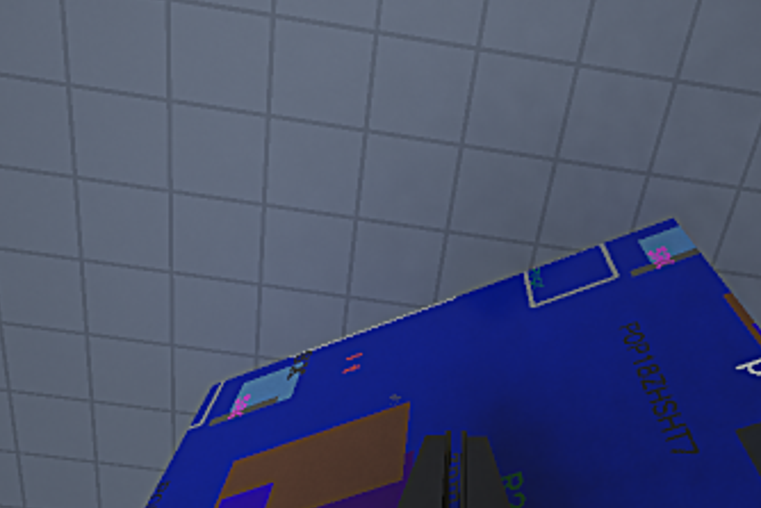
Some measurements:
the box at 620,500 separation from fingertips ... 0.026m
